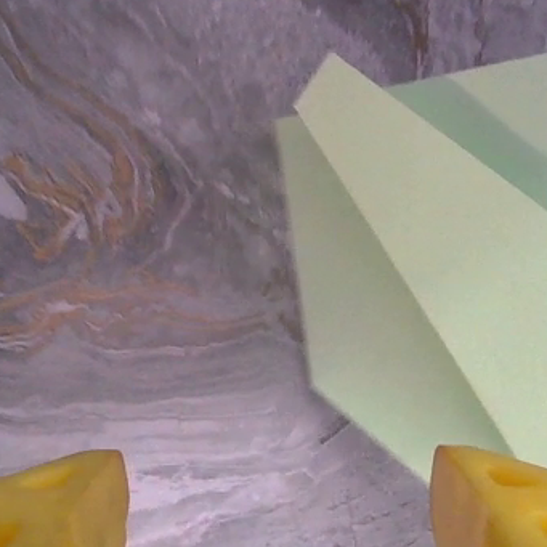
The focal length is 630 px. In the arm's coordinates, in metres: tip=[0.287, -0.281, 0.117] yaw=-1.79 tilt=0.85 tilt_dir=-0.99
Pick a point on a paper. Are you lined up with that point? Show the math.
Paper: at (461, 284)
Spot straight below the gripper: (48, 410)
Offset right in the image ~ 0.087 m
Offset up in the image ~ 0.035 m
Image right, in the arm's axes = (cos(yaw), sin(yaw)) = (cos(-1.79), sin(-1.79)) = (-0.217, -0.976)
Image up, in the arm's axes = (-sin(yaw), cos(yaw)) = (0.976, -0.217)
Move = offset right * image right + offset up * image up = 0.087 * (-0.217, -0.976) + 0.035 * (0.976, -0.217) = (0.015, -0.093) m
Target = tip + move = (0.287, -0.281) + (0.015, -0.093) = (0.302, -0.374) m
Length of the move = sqrt(0.015**2 + (-0.093)**2) = 0.094 m
Lined up (within 0.02 m)? 0.094 >= 0.02, so no
